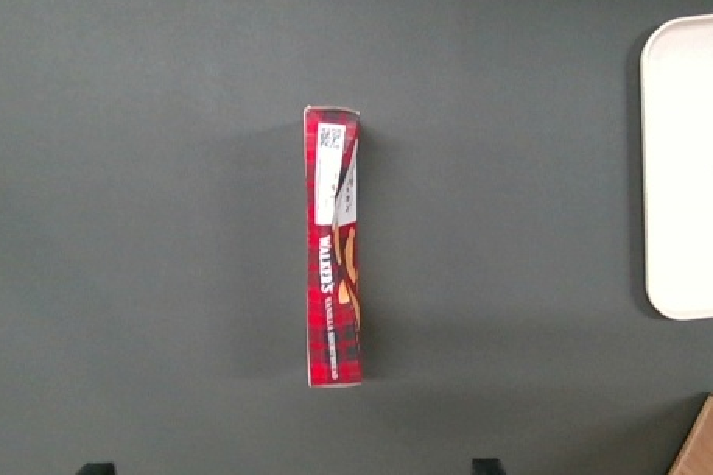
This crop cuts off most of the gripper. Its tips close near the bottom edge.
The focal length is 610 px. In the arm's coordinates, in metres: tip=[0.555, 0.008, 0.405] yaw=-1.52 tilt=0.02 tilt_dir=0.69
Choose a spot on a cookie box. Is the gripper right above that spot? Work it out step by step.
Cookie box: at (330, 248)
Spot straight below the gripper: (320, 283)
Error right in the picture ≈ 0.007 m
Error up in the picture ≈ 0.026 m
Picture right, in the arm's axes = (cos(yaw), sin(yaw)) = (cos(-1.52), sin(-1.52)) = (0.051, -0.999)
Picture up, in the arm's axes = (-sin(yaw), cos(yaw)) = (0.999, 0.051)
Move = error right * picture right + error up * picture up = 0.007 * (0.051, -0.999) + 0.026 * (0.999, 0.051) = (0.026, -0.006) m
New position = tip + move = (0.555, 0.008) + (0.026, -0.006) = (0.581, 0.002) m
Length of the move = sqrt(0.026^2 + (-0.006)^2) = 0.027 m
Lined up (within 0.02 m)? 0.027 >= 0.02, so no
